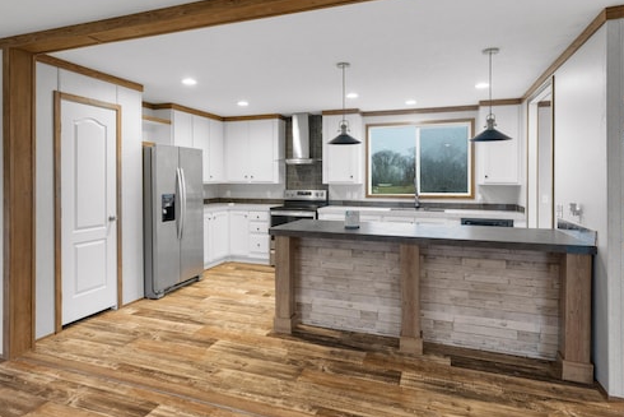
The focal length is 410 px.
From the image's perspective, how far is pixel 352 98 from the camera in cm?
540

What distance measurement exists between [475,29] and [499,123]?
282 cm

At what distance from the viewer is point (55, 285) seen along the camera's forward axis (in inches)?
139

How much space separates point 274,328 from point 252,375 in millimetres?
836

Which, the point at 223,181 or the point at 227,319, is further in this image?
the point at 223,181

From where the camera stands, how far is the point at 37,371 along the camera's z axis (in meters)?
2.91

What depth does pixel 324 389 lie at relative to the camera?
8.81ft

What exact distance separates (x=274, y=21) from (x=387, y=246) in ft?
6.41

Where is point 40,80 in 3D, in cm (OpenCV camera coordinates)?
(-227, -106, 335)

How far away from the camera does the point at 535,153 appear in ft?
16.2

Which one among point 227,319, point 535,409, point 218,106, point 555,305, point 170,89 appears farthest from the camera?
point 218,106

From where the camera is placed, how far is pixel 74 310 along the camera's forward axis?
3790mm

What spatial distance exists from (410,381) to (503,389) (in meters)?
0.59

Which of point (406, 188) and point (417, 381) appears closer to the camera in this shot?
point (417, 381)

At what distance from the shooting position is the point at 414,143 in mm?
6220

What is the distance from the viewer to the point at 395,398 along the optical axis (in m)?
2.58

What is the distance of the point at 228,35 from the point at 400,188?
13.0 feet

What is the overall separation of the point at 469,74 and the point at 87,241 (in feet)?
13.6

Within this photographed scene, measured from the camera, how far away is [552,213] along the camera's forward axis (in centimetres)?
401

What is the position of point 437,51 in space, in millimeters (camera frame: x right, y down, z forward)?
(1058, -1325, 3481)

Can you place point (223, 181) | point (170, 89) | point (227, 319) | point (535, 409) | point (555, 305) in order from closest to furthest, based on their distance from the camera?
point (535, 409), point (555, 305), point (227, 319), point (170, 89), point (223, 181)

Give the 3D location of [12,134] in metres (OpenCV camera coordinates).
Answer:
(-2.30, -0.57, 3.08)

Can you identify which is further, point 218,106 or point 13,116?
point 218,106
